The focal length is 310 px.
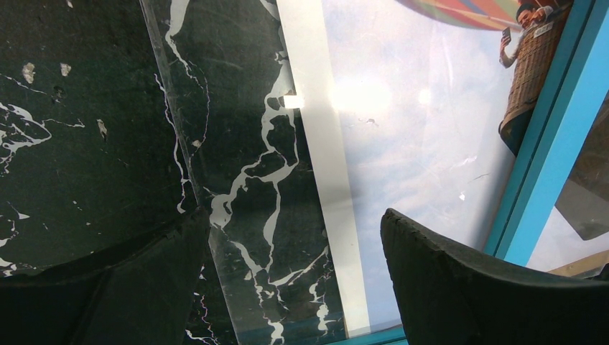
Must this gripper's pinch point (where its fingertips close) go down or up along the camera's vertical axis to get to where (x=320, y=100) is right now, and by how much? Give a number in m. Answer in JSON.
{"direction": "up", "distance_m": 0.051}

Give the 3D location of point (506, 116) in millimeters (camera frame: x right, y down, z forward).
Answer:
(108, -31, 160)

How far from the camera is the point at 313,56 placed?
128mm

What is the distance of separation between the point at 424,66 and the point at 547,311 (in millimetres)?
115

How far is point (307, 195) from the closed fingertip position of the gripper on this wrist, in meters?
0.017

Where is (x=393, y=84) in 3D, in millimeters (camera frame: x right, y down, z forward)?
(43, -41, 140)

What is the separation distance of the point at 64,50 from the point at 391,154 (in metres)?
0.144

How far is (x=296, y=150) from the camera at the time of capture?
0.487 feet

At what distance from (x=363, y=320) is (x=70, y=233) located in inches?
7.60

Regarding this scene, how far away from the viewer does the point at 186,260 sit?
12.0 centimetres

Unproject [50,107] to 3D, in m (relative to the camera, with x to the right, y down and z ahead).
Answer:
(-0.095, -0.026, 0.117)

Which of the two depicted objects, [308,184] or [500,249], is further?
[500,249]

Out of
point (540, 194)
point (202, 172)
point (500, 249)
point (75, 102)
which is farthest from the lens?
point (500, 249)

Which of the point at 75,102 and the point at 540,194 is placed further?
the point at 540,194

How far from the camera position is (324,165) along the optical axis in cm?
15.5

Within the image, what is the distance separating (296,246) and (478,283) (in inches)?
4.66

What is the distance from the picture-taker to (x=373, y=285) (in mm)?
209

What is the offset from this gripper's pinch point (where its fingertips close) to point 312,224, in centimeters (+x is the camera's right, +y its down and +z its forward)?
(1.0, 1.0, 2.4)

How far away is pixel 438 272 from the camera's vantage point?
0.290 ft

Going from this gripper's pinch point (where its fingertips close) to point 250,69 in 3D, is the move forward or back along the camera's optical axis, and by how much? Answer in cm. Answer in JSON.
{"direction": "back", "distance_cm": 2.3}

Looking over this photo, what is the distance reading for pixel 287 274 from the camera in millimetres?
189

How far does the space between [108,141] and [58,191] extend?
3.3 centimetres

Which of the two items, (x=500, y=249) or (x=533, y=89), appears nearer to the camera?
(x=533, y=89)

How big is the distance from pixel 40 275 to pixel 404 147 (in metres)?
0.148

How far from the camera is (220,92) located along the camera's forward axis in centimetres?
12.8

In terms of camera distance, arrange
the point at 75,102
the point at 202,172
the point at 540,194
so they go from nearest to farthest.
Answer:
the point at 75,102, the point at 202,172, the point at 540,194

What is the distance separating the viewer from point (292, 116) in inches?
5.50
